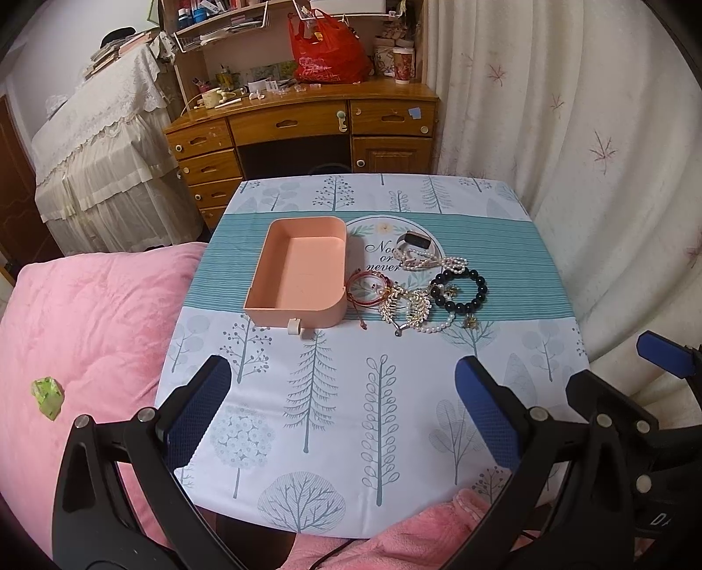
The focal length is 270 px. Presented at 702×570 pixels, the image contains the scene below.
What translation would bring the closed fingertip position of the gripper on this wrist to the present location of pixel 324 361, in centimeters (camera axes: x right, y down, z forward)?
(-2.5, 7.7, 20.9)

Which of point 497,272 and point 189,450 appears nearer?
point 189,450

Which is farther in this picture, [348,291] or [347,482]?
[348,291]

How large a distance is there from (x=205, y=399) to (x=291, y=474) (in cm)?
24.9

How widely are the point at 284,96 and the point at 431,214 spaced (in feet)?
2.738

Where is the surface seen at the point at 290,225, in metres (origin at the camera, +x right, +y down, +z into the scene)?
(-0.093, -0.086, 0.456)

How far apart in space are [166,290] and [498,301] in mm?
739

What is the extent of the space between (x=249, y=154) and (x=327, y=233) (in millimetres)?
923

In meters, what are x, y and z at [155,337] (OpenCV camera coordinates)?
(-0.456, 0.151, 0.523)

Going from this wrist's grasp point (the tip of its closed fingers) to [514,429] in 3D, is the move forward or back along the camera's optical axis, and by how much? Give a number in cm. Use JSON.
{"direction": "back", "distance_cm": 7.0}

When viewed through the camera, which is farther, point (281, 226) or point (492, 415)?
point (281, 226)

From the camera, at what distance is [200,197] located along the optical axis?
1.221 meters

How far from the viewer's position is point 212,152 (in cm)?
103.0

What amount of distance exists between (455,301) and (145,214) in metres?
1.519

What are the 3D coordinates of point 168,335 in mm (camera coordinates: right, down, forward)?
(-418, 142, 533)

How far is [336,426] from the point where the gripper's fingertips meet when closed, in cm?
21.3

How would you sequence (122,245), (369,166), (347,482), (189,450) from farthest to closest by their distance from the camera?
(122,245)
(369,166)
(347,482)
(189,450)

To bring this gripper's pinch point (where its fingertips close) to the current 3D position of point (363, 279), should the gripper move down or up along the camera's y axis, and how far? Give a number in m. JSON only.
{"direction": "up", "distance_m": 0.029}

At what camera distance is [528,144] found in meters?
0.461

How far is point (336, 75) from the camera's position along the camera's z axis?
36.14 inches

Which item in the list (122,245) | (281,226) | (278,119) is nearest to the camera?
(281,226)

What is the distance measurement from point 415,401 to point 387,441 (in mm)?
61

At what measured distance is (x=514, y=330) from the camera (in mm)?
339

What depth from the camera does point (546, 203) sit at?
422mm

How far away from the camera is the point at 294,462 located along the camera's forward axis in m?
0.259

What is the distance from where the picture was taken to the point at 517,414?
66 millimetres

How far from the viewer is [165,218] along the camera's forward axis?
1170mm
